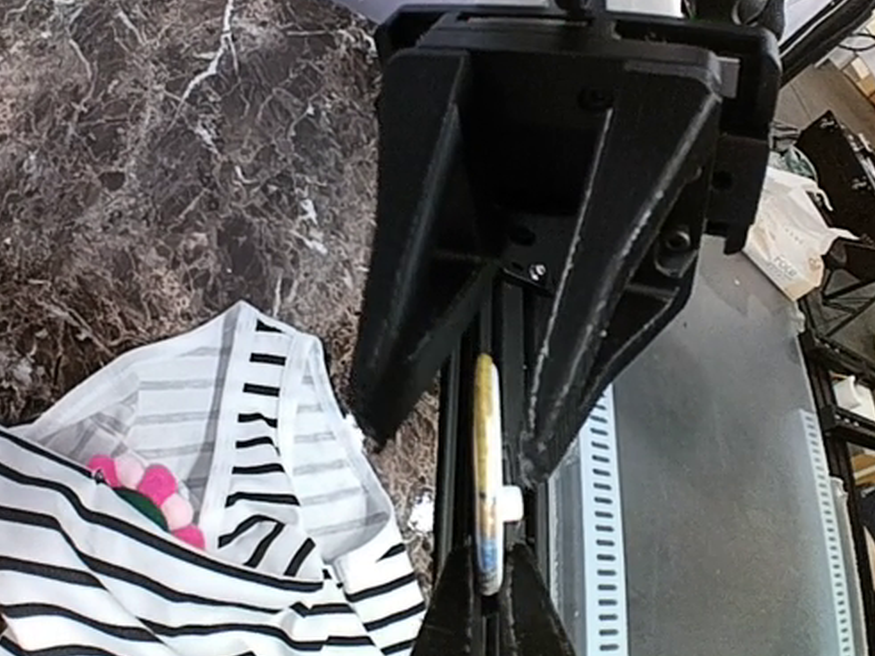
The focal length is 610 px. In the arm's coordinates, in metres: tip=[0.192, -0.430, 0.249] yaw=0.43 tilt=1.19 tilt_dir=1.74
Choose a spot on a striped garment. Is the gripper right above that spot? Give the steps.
Striped garment: pixel (302, 589)
Spot straight below the gripper: (243, 621)
Error right in the picture ≈ 0.023 m
Error up in the picture ≈ 0.018 m
Picture right, in the arm's axes = (cos(yaw), sin(yaw)) = (cos(0.43), sin(0.43)) = (0.909, 0.417)
Picture up, in the arm's axes = (-sin(yaw), cos(yaw)) = (-0.417, 0.909)
Move = error right × picture right + error up × picture up = 0.023 × (0.909, 0.417) + 0.018 × (-0.417, 0.909) = (0.013, 0.026) m
Target = tip + move = (0.192, -0.430) + (0.013, 0.026) = (0.205, -0.404) m
Distance to move = √(0.013² + 0.026²) = 0.029 m
Lined up (within 0.02 m)? 0.029 ≥ 0.02, so no
